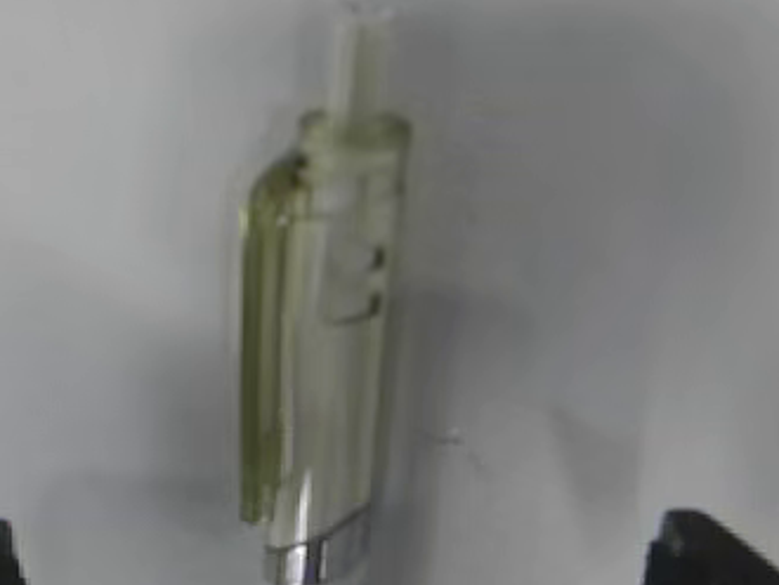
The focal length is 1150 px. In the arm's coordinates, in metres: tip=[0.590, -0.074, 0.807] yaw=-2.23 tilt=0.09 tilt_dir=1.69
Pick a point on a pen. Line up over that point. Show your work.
Pen: pixel (324, 204)
Spot straight below the gripper: (328, 529)
Offset right in the image ≈ -0.002 m
Offset up in the image ≈ 0.037 m
Image right, in the arm's axes = (cos(yaw), sin(yaw)) = (cos(-2.23), sin(-2.23)) = (-0.612, -0.790)
Image up, in the arm's axes = (-sin(yaw), cos(yaw)) = (0.790, -0.612)
Move = offset right × image right + offset up × image up = -0.002 × (-0.612, -0.790) + 0.037 × (0.790, -0.612) = (0.030, -0.021) m
Target = tip + move = (0.590, -0.074) + (0.030, -0.021) = (0.620, -0.095) m
Length of the move = √(0.030² + (-0.021)²) = 0.037 m
Already lined up (within 0.02 m)? 0.037 ≥ 0.02, so no
